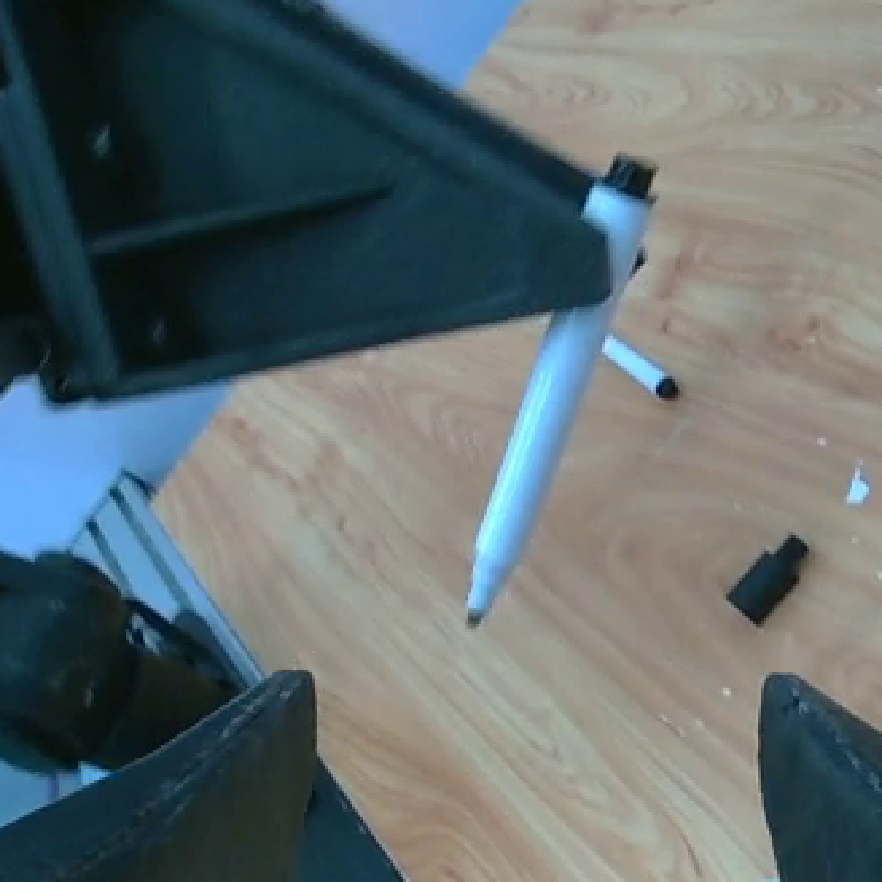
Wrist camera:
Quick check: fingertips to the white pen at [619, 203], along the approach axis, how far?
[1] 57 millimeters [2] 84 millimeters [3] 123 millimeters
[1]
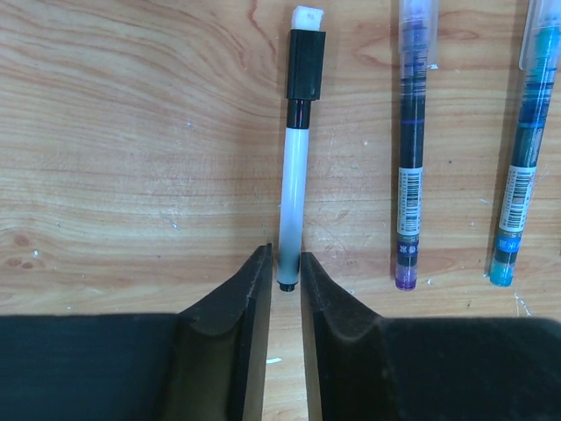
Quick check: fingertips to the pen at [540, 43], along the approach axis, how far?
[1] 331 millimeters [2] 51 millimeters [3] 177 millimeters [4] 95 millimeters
[2]
